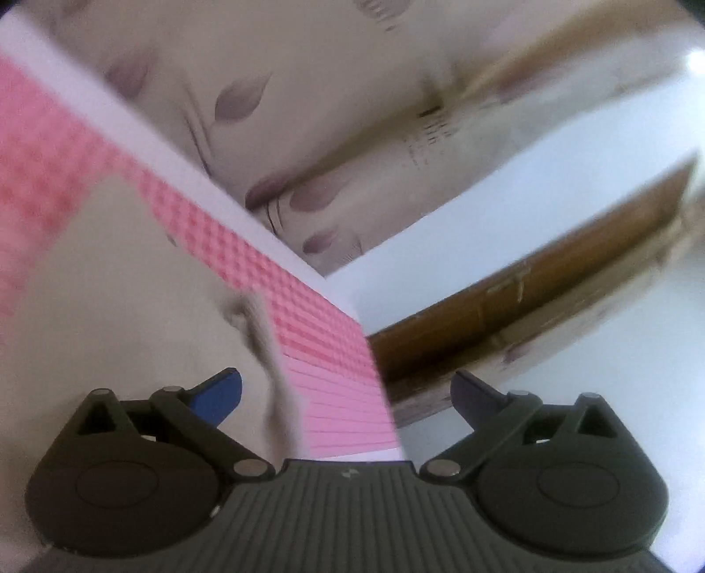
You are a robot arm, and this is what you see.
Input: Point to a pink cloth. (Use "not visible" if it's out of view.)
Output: x=335, y=353
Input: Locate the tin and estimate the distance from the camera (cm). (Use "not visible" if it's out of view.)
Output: not visible
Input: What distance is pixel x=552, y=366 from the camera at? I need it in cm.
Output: approx. 141.7 cm
